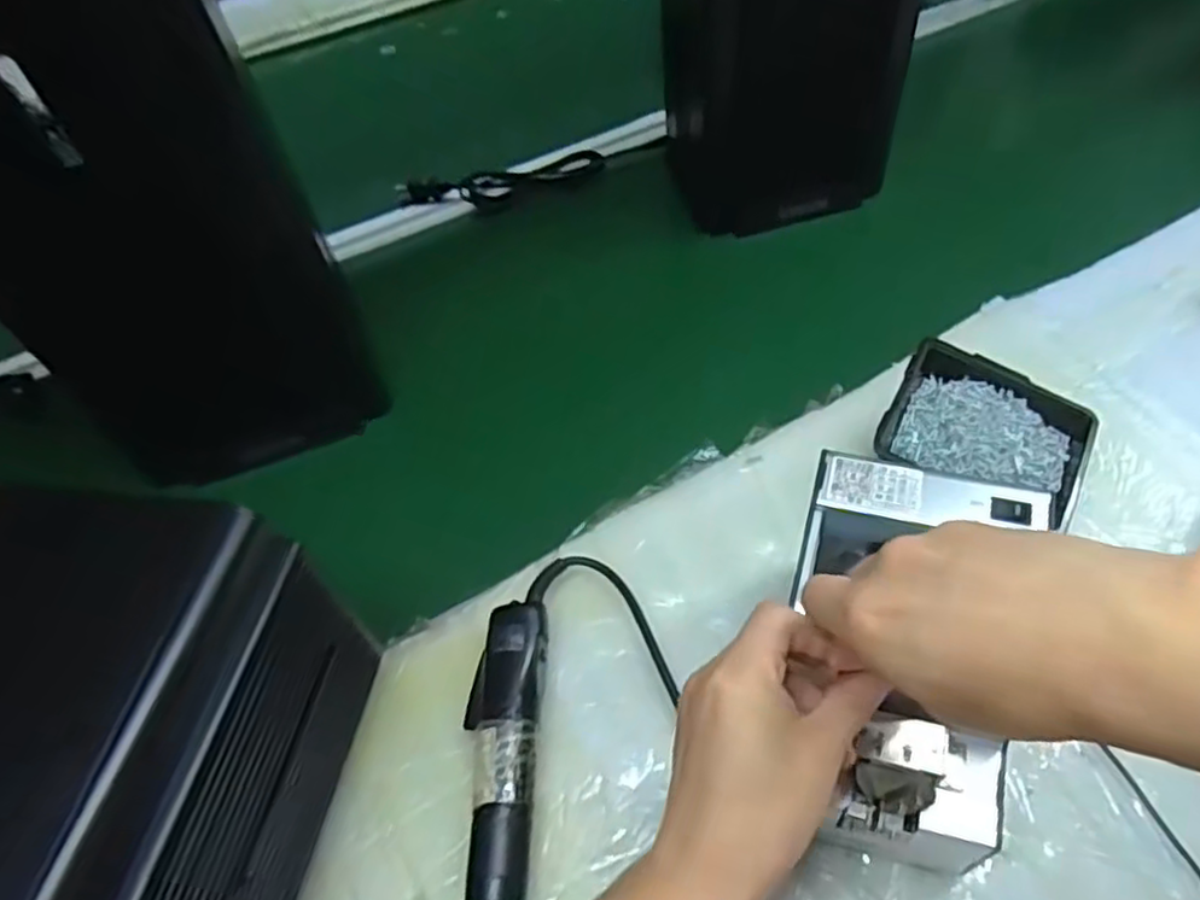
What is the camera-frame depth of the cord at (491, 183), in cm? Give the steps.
Edge pixels: (401, 205), (605, 166)
Physical span parallel to the image plane ~ 20.9 cm
Apparent span = sqrt((605 - 401)**2 + (205 - 166)**2) = 208 px
Focal length ~ 810 px
Depth = focal length * physical span / apparent span = 810 * 20.9 / 208 = 81.4 cm
